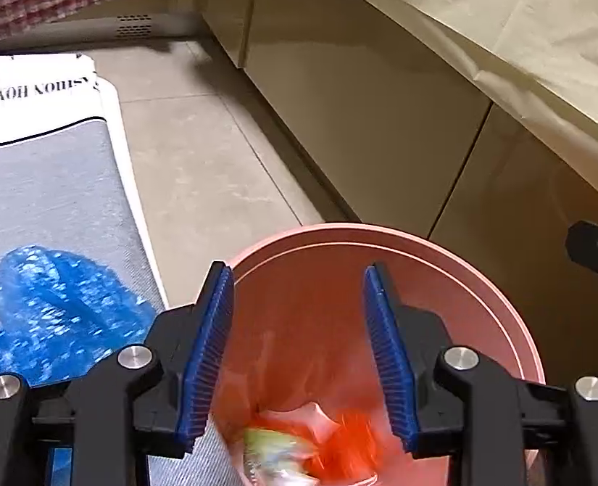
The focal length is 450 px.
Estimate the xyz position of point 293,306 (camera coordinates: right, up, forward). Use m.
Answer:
(-0.005, -0.056, 0.388)

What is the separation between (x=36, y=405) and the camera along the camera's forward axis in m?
0.073

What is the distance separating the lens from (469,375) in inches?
2.98

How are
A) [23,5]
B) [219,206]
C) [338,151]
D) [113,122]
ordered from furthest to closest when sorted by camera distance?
[23,5], [219,206], [338,151], [113,122]

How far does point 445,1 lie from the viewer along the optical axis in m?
0.323

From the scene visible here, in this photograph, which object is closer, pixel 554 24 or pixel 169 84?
pixel 554 24

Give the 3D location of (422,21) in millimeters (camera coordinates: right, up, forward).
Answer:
(112, 193, 350)

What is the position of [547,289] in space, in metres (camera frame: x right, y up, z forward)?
(0.231, -0.052, 0.373)

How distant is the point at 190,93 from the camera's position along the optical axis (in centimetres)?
99.2

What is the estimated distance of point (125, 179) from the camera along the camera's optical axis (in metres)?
0.290

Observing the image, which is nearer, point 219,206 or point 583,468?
point 583,468

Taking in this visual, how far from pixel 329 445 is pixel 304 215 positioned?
41.3 centimetres

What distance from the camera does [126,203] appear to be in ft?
0.883

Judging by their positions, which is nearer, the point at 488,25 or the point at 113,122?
the point at 488,25

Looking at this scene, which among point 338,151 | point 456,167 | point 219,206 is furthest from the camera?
point 219,206

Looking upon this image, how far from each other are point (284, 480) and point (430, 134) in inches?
16.15

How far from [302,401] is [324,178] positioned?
0.414 metres

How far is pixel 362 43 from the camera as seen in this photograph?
1.746 feet

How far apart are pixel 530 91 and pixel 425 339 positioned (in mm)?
267

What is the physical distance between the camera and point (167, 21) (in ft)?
3.707

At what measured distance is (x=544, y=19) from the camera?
0.837 ft

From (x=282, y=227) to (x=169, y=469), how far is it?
0.592 metres
